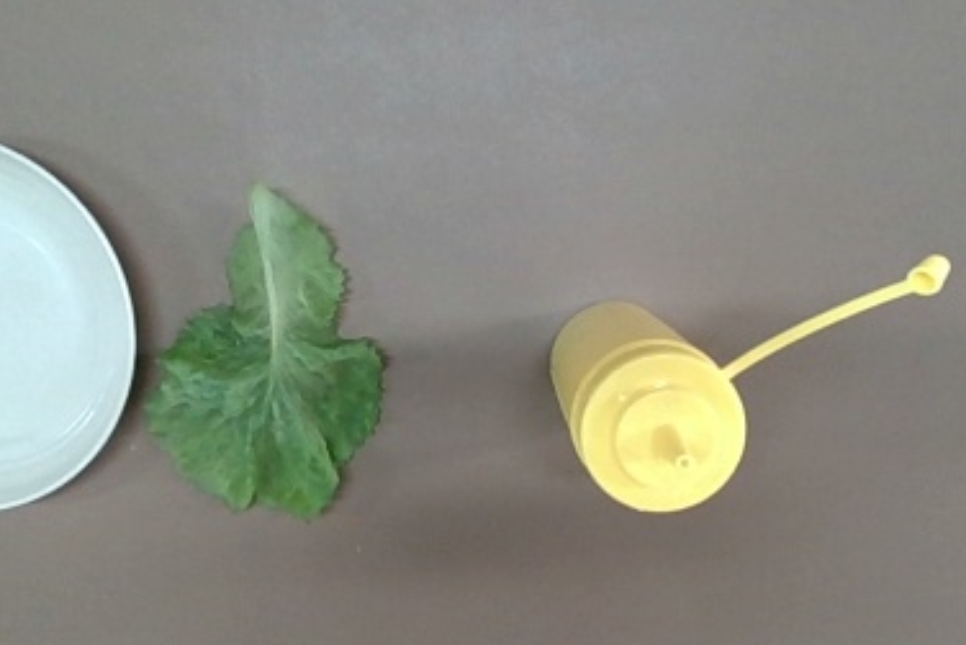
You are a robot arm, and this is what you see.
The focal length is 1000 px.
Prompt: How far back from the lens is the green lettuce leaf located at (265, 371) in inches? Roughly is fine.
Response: About 20 inches.

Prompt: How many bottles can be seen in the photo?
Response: There is one bottle.

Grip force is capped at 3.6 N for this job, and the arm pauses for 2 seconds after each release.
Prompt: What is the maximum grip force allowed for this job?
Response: 3.6 N

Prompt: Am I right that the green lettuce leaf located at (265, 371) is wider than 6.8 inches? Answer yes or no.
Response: no

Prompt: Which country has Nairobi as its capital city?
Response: Kenya

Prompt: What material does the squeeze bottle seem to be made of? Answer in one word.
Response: Plastic

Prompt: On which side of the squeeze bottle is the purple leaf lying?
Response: The left, but the leaf is green.

